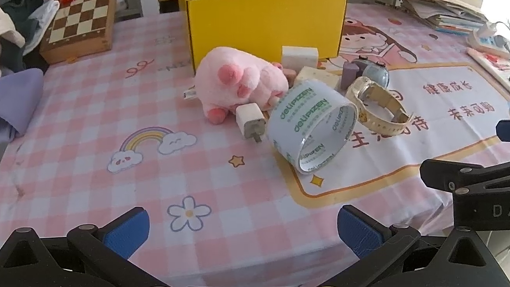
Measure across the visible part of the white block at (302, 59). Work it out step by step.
Real size ≈ 5.0 cm
Edges: (281, 58), (318, 60)
Apparent size = √((318 - 281)² + (60 - 58)²) = 37 px
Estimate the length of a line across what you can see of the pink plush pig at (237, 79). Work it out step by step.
Real size ≈ 10.5 cm
Edges: (196, 92), (280, 66)
Apparent size = √((280 - 196)² + (92 - 66)²) = 88 px
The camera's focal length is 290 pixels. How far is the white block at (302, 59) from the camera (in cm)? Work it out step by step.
Depth = focal length × real size / apparent size = 290 × 5.0 / 37 = 39.2 cm
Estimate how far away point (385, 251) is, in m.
0.07
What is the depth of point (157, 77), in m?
0.42
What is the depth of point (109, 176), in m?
0.28
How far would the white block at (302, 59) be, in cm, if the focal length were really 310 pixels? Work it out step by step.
Depth = focal length × real size / apparent size = 310 × 5.0 / 37 = 41.9 cm
